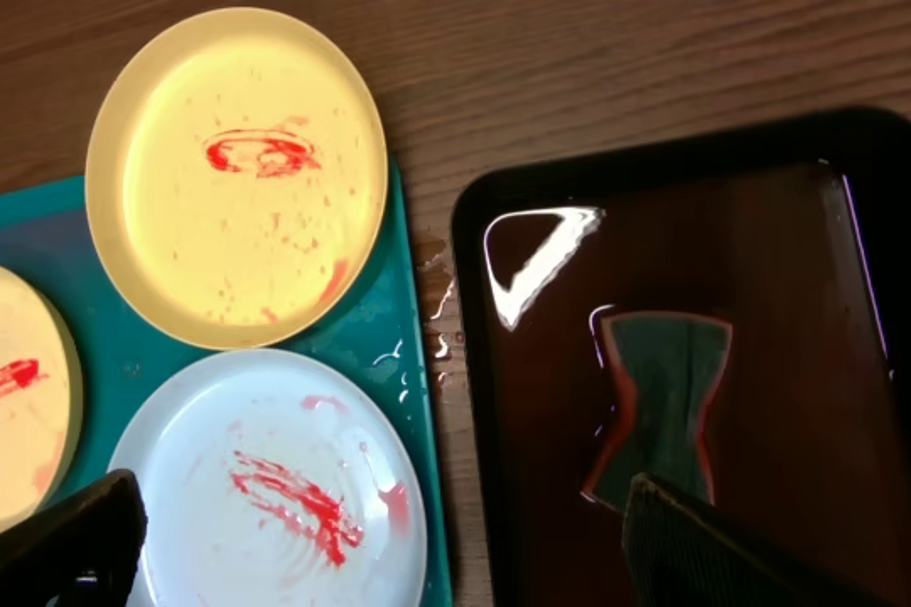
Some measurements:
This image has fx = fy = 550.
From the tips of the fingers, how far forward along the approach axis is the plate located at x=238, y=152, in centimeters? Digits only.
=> 25.0
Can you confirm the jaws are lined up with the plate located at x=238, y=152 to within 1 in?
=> nope
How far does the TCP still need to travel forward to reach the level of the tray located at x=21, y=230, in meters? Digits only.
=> 0.289
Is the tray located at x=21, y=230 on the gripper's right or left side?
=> left
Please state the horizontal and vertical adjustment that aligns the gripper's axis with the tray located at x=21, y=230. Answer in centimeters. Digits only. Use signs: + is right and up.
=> -25.2, -4.0
